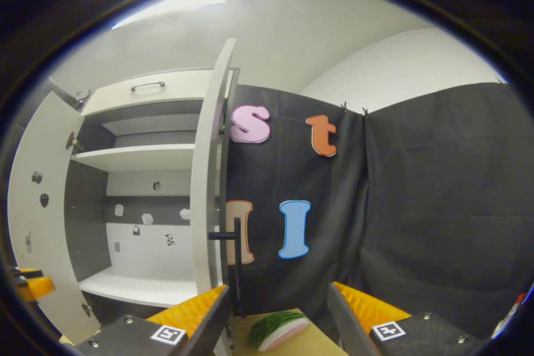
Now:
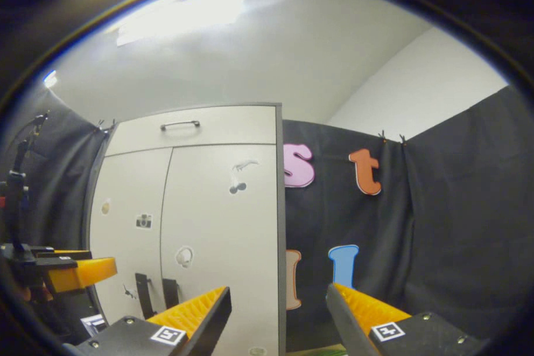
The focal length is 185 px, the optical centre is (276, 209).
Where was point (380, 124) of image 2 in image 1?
[344, 97]
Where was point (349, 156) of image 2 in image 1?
[306, 120]
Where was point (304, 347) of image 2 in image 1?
[261, 310]
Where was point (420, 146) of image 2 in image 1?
[381, 119]
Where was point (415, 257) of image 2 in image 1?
[370, 222]
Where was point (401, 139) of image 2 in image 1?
[364, 111]
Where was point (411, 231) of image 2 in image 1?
[366, 197]
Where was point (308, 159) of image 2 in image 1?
[266, 119]
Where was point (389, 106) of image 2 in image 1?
[358, 83]
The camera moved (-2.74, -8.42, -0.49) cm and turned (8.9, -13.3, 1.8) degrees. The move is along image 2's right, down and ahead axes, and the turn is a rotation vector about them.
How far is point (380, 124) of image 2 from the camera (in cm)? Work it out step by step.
Match in image 1: (344, 97)
Lens distortion: too large to triangulate
Depth by eye ≈ 116.4 cm
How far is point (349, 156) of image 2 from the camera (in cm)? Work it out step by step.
Match in image 1: (306, 120)
Lens distortion: too large to triangulate
Depth by eye ≈ 76.6 cm
